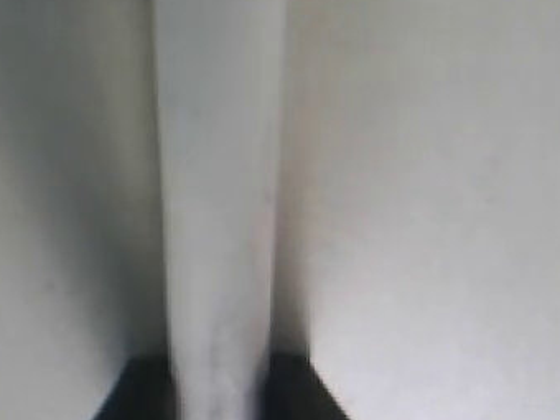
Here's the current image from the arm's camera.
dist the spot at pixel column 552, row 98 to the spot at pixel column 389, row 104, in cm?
1.8 cm.
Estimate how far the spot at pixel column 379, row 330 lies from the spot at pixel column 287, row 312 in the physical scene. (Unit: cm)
1.3 cm.
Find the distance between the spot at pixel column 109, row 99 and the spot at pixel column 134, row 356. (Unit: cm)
4.0 cm.
